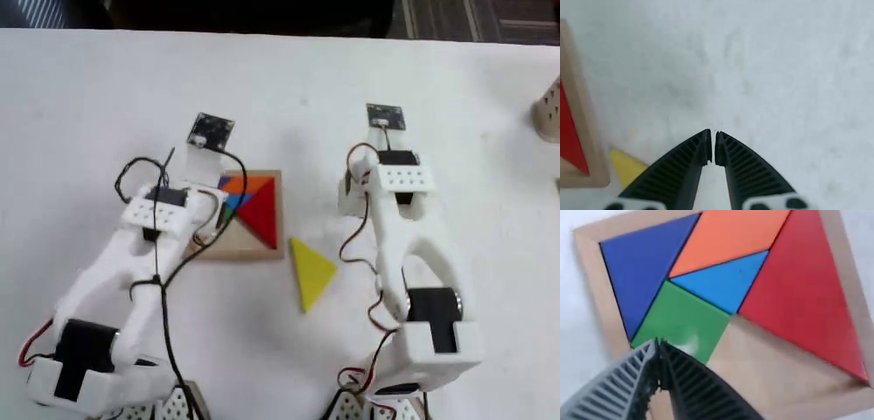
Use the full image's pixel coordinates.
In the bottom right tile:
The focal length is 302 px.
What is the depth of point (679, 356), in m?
0.115
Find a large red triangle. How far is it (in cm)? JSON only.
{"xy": [800, 282], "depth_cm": 14.5}
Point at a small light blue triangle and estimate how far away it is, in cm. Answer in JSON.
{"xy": [721, 282], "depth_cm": 14.4}
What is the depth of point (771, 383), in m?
0.152
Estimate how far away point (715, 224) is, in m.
0.145
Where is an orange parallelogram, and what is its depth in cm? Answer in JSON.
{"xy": [741, 228], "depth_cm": 14.5}
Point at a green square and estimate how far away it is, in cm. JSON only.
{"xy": [681, 323], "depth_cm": 14.5}
